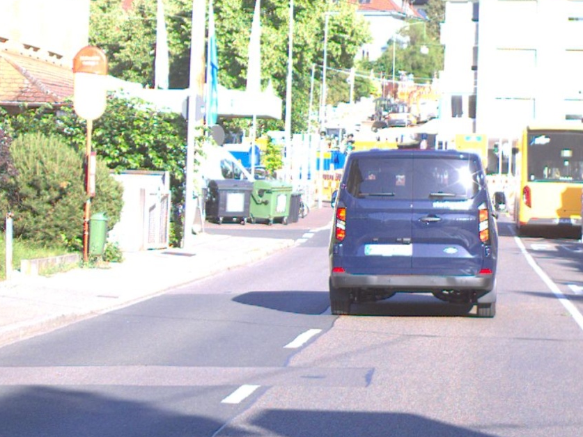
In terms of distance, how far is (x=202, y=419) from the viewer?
52.4ft

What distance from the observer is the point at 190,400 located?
17358mm

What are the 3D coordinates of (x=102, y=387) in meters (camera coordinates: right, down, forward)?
(-1.48, 1.32, 18.62)

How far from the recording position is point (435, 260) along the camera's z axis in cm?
2712

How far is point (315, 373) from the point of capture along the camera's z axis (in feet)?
66.0

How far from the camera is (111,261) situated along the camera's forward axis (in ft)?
130

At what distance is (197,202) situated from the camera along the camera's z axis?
5194cm

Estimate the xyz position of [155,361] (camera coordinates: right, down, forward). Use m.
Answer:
(-1.21, 1.27, 21.21)

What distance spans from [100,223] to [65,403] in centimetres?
2228

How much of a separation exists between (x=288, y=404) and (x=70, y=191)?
22.6 m

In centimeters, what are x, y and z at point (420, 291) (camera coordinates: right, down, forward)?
(146, 82, 2710)

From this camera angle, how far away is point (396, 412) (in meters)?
16.7

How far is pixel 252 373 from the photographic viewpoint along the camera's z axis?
66.1ft

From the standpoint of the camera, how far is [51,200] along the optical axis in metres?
39.7
